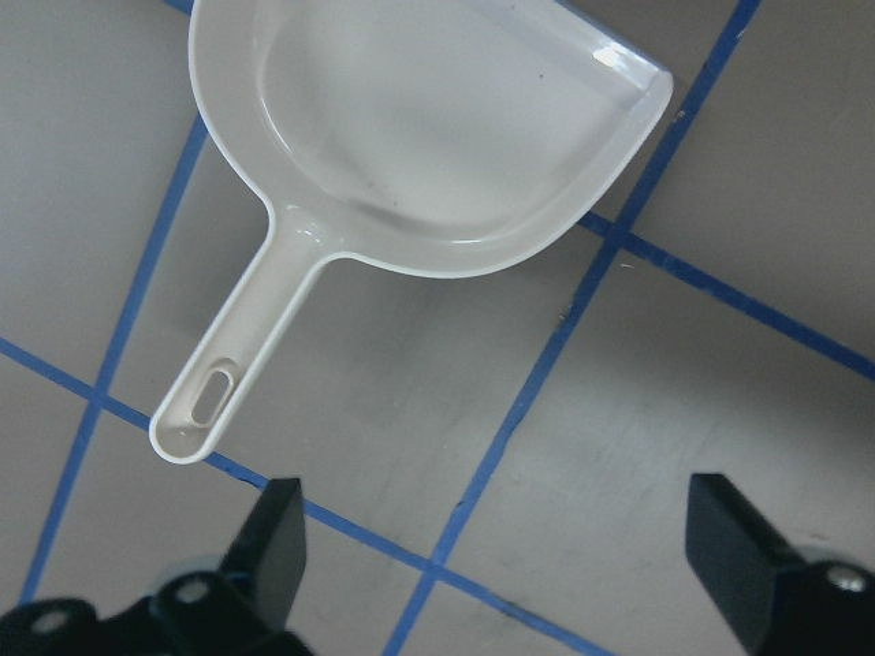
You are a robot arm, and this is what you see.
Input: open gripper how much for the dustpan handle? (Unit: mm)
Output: 30
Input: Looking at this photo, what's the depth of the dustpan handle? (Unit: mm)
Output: 307
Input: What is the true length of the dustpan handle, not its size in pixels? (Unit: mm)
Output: 130
